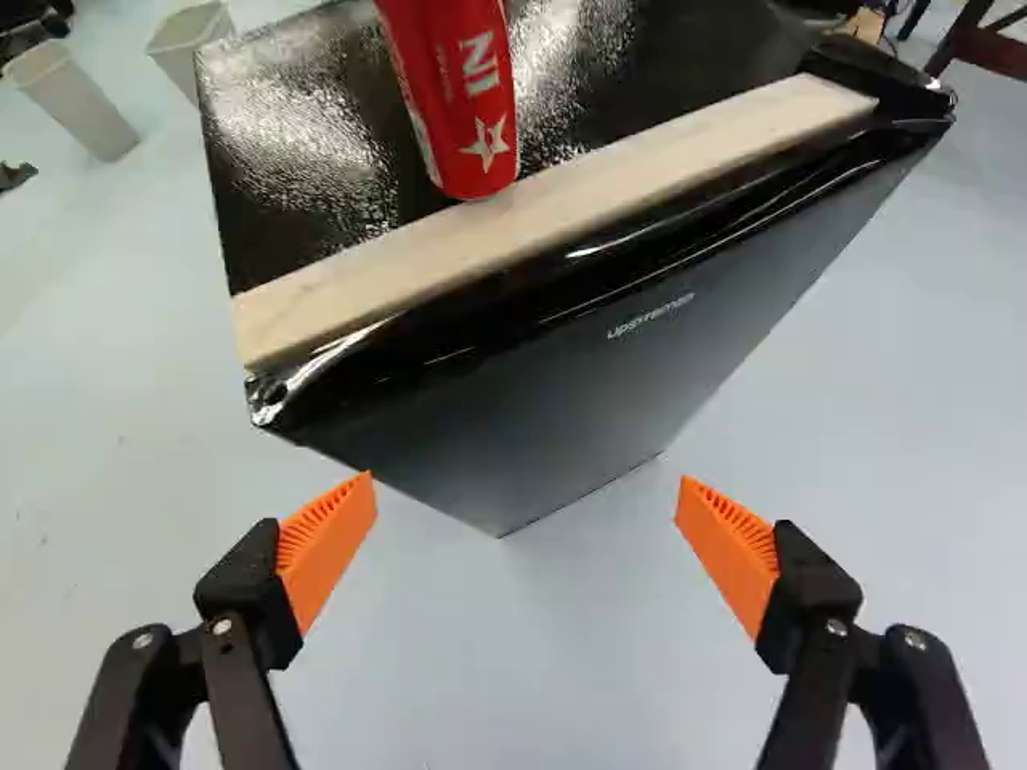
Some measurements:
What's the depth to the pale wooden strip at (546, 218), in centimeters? 22.6 cm
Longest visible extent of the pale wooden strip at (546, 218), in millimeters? 425 mm
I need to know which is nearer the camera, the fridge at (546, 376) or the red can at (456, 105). the red can
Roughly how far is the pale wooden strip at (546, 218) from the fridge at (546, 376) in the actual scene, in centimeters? 10.5 cm
